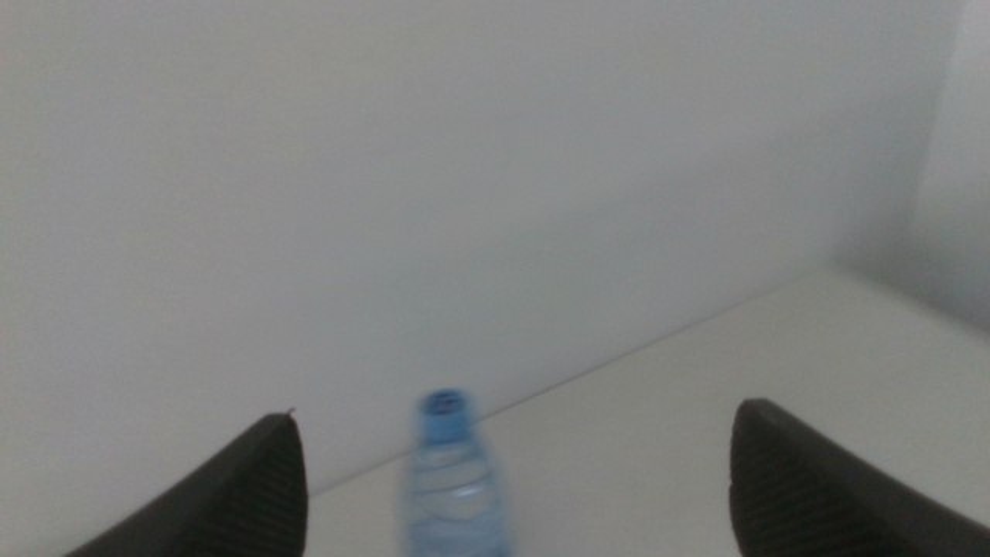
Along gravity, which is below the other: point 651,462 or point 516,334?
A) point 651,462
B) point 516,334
A) point 651,462
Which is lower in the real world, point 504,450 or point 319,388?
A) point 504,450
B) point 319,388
A) point 504,450
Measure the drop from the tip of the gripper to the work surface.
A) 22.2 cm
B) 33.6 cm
B) 33.6 cm
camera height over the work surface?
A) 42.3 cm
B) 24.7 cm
A) 42.3 cm
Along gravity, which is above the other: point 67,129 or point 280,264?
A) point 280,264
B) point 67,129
B) point 67,129
